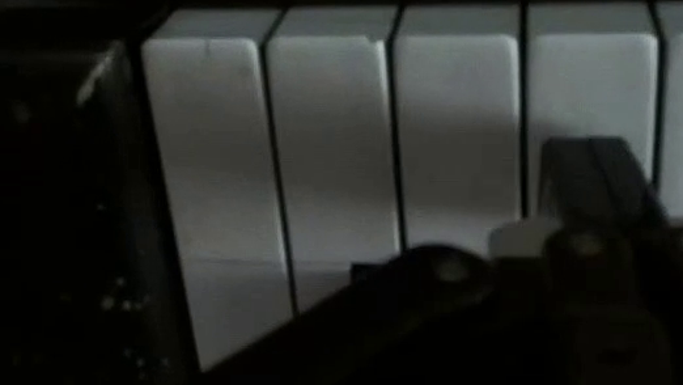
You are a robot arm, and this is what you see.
range offset the point at column 138, row 119 behind the point at column 599, row 201 (meters):
0.041
range offset the point at column 369, row 204 behind the point at column 554, row 221 (meters):
0.039
line length the point at column 677, row 163 to the point at column 599, row 201 (meters):
0.036
estimated depth of the point at column 677, row 163 (meters):
0.169
the point at column 331, row 75 distance from lens (meters):
0.172
measured depth of the point at column 384, row 5 (meters):
0.181
